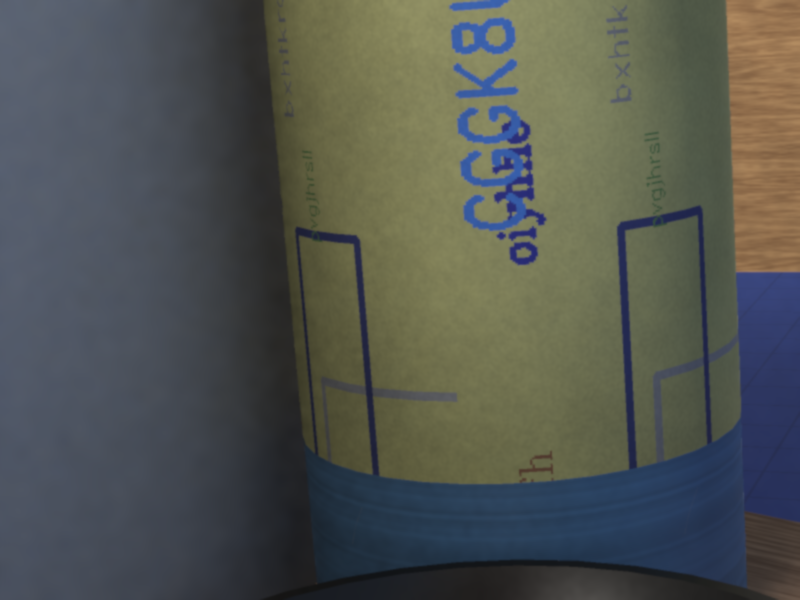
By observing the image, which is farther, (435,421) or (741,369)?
(741,369)

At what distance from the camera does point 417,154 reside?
0.29m

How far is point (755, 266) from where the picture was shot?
4.872 ft

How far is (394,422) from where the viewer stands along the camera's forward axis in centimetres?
30.0

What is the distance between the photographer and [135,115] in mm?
290

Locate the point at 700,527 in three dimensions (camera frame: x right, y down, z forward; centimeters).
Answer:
(5.6, 4.2, 30.9)

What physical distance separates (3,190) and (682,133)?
0.12 m

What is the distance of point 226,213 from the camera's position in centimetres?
32.4

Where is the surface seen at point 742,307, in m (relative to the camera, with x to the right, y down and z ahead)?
(0.125, 0.003, 0.607)

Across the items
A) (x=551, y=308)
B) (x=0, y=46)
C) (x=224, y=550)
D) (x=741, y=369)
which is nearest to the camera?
(x=0, y=46)

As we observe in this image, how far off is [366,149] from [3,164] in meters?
0.07

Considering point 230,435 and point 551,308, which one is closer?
point 551,308

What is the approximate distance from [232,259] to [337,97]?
49mm

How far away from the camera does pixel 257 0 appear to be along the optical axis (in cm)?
33.7

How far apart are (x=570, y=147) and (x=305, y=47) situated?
0.05 metres

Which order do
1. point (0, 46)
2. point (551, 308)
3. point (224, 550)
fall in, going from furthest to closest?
point (224, 550) → point (551, 308) → point (0, 46)

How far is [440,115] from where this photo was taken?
0.28 metres

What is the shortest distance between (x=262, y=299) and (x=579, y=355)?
0.08 meters

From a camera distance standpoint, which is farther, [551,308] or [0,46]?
[551,308]

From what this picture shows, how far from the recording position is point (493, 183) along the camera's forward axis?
11.18 inches

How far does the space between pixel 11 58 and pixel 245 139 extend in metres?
0.08

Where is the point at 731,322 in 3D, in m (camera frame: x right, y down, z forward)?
(0.063, 0.004, 0.315)

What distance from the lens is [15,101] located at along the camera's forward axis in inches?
10.06
